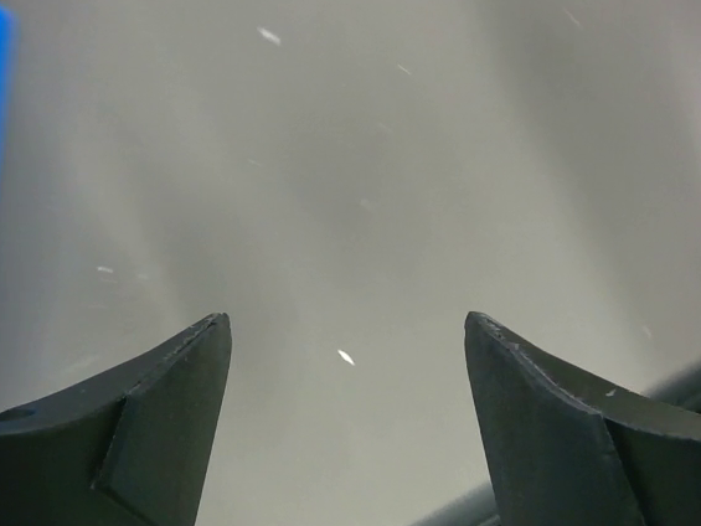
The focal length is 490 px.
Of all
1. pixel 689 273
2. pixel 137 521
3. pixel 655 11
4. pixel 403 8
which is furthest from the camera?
pixel 689 273

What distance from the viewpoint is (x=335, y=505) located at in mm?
295

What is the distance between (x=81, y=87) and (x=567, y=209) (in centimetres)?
28.8

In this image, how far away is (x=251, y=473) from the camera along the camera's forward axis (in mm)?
284

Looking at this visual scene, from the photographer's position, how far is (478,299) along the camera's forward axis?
297 millimetres

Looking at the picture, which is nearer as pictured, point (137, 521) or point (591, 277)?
point (137, 521)

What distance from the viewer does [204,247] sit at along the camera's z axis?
0.880 feet

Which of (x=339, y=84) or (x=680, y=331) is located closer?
(x=339, y=84)

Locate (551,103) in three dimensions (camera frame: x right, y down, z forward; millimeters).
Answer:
(122, -97, 294)

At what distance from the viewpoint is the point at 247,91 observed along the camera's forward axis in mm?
264

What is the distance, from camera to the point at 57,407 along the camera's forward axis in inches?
3.04

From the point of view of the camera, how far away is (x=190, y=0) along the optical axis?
10.05 inches

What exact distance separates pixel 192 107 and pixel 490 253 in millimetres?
191

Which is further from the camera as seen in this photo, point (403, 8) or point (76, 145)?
point (403, 8)

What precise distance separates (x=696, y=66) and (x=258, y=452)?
0.36 m

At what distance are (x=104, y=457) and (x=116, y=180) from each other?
21.7cm

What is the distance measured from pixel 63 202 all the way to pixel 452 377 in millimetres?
243

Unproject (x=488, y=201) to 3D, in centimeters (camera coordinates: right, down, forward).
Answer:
(8.3, -3.7, 29.3)

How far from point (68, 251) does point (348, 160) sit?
160 millimetres

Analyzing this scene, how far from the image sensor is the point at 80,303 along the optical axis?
0.26m

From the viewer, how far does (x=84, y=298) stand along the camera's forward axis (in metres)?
0.26

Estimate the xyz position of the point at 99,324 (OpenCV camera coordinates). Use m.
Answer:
(-0.138, 0.034, 0.262)

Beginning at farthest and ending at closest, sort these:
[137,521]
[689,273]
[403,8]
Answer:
[689,273]
[403,8]
[137,521]
